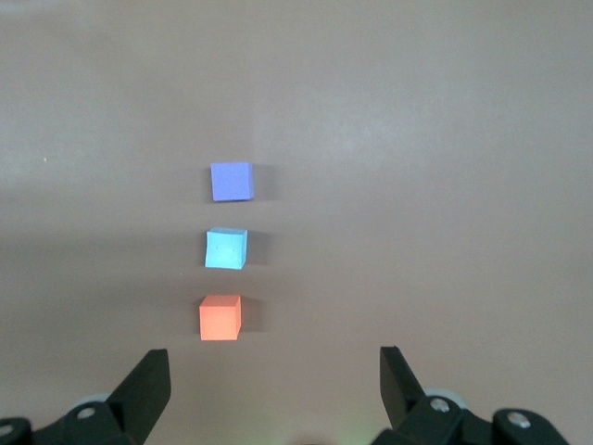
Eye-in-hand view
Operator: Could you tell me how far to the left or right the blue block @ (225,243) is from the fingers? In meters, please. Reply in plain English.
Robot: 0.106 meters to the left to line up with the blue block @ (225,243).
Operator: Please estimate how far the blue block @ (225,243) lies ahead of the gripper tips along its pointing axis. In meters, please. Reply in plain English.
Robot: Roughly 0.429 meters.
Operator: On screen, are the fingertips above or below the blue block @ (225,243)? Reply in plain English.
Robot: In the photo, the fingertips are below the blue block @ (225,243).
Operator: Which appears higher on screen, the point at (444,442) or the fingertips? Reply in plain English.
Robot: In the camera image, the fingertips appear higher than the point at (444,442).
